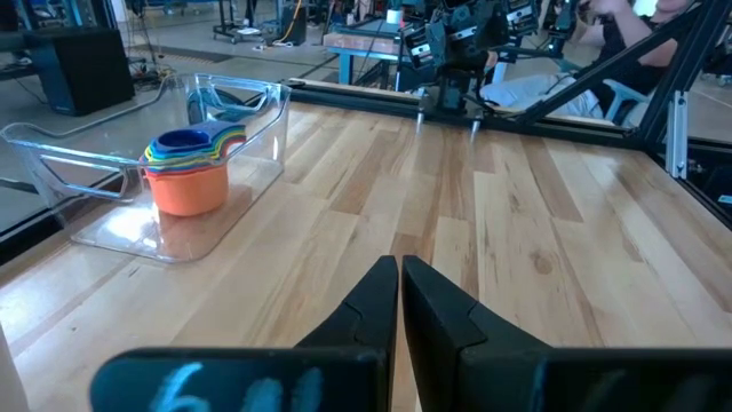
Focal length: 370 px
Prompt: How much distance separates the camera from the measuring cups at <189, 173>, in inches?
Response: Approximately 14.3 in.

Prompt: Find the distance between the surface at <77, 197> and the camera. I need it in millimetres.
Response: Approximately 340 mm.

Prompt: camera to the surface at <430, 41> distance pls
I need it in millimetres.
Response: Approximately 545 mm.

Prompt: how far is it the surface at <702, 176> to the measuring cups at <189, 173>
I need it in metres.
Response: Approximately 0.849 m.

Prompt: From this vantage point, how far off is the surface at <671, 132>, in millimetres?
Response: Approximately 618 mm.

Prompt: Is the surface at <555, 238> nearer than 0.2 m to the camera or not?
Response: No.

